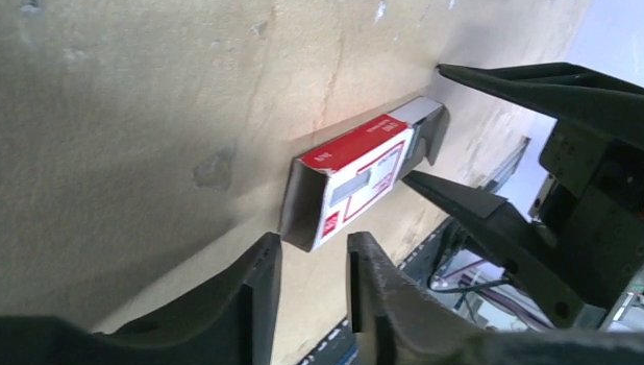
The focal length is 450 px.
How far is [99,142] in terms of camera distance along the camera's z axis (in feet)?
0.315

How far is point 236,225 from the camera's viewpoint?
6.09 inches

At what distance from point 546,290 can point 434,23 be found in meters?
0.137

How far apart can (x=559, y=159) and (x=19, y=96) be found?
248 mm

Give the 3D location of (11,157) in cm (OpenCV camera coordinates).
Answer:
(-5.6, -0.4, 8.3)

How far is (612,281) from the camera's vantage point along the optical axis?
19.3 centimetres

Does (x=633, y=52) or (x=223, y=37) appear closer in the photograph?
(x=223, y=37)

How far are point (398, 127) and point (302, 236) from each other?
6.6cm

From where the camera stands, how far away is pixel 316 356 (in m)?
0.319

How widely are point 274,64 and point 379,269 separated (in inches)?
2.57

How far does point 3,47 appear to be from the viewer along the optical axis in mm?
73

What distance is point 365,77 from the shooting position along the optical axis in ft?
0.586

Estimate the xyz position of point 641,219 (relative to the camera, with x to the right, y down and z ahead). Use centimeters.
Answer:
(13.8, 1.6, 18.5)

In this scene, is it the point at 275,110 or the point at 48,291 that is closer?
the point at 48,291

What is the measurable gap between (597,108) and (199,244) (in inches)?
6.75

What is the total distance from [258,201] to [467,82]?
131 mm

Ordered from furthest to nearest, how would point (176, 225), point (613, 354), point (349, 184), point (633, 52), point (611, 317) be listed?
point (633, 52), point (611, 317), point (349, 184), point (176, 225), point (613, 354)

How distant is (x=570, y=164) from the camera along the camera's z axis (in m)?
0.234

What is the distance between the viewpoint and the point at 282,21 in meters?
0.123

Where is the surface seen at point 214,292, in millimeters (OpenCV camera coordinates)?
(-22, 22, 93)

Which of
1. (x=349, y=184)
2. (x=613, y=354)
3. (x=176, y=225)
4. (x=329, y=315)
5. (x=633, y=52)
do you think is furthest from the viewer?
(x=633, y=52)

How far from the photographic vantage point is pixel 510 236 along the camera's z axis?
224 mm

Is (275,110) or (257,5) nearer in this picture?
(257,5)
